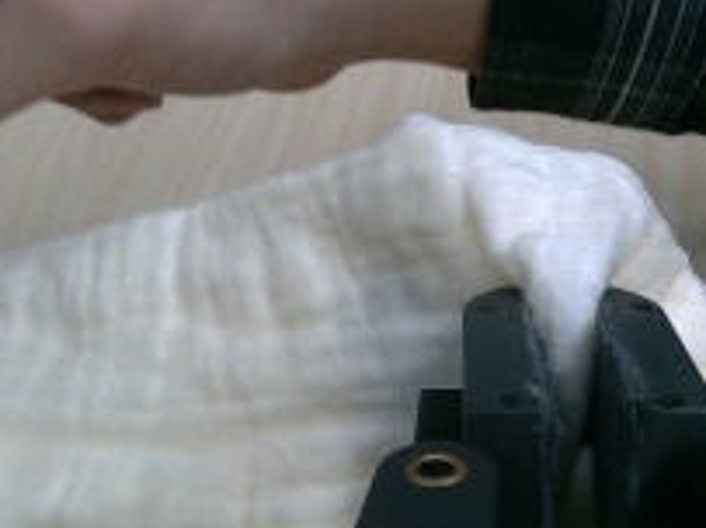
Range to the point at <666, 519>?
About 7.3 cm from the camera.
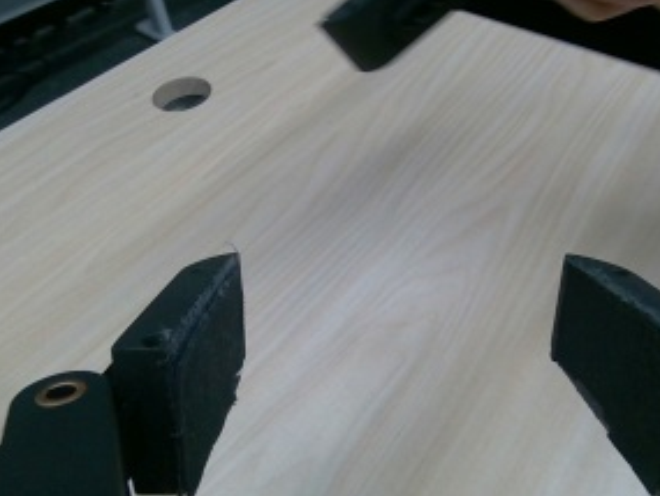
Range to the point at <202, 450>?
About 7.9 cm from the camera.
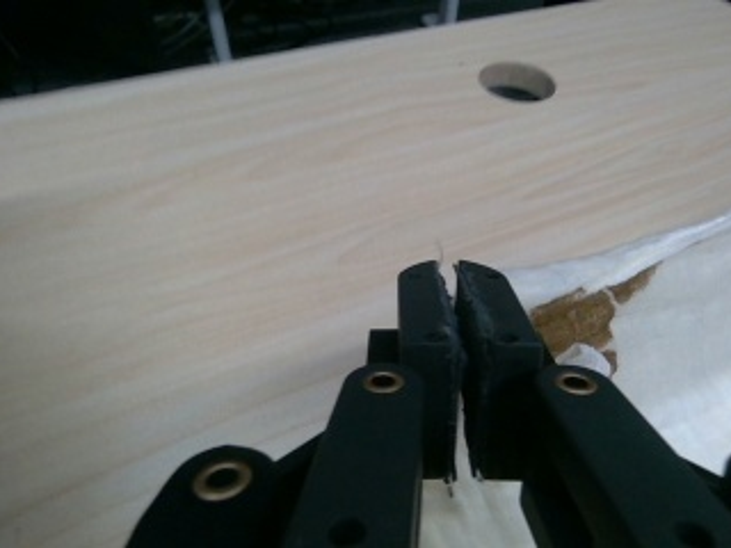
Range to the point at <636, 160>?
About 26.3 cm from the camera.
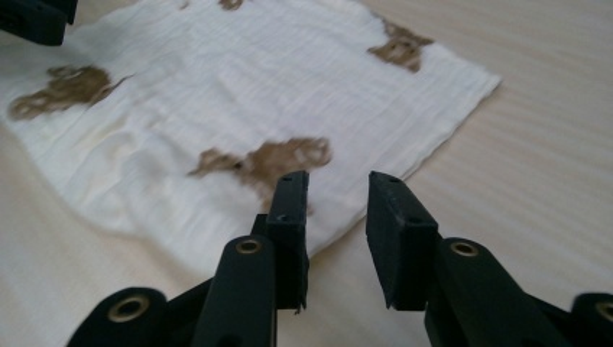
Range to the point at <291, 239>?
About 7.4 cm from the camera.
